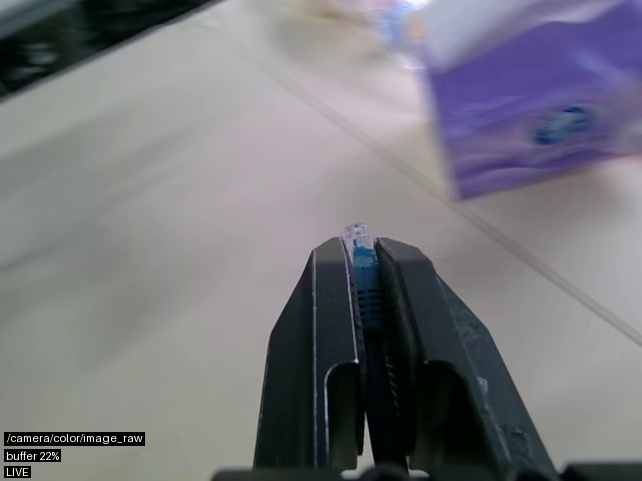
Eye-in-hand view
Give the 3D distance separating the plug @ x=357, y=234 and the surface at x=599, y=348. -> 0.144 m
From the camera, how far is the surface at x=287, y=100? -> 0.380 m
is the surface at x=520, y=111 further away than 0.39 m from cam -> No
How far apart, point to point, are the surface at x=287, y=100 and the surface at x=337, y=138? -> 0.093 m
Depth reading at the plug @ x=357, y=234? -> 0.099 m
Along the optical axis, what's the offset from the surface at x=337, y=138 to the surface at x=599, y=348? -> -0.148 m
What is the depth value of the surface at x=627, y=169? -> 0.221 m
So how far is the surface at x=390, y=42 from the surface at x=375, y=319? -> 0.338 m
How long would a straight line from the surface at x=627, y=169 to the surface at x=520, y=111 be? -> 0.079 m
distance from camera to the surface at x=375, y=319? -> 0.078 m
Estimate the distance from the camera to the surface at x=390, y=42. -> 0.350 m
